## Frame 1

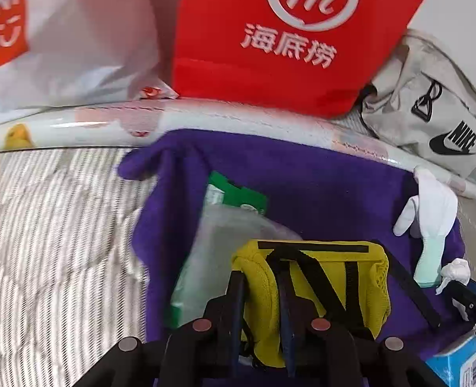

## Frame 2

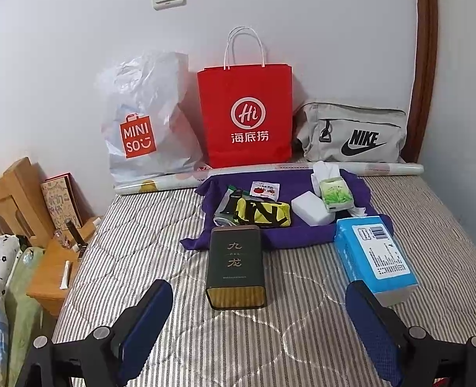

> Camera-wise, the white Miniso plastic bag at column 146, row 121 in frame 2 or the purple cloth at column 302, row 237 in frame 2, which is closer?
The purple cloth
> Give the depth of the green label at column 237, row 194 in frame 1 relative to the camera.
About 0.200m
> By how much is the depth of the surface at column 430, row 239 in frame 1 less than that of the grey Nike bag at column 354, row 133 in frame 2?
0.399m
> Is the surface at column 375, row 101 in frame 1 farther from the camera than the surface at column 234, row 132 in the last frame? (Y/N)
N
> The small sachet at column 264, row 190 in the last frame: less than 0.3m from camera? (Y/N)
N
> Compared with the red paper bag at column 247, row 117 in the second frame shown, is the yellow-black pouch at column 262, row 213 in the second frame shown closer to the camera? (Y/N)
Y
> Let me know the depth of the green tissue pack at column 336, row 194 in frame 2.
About 0.431m
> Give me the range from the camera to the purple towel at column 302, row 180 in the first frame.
About 0.221m
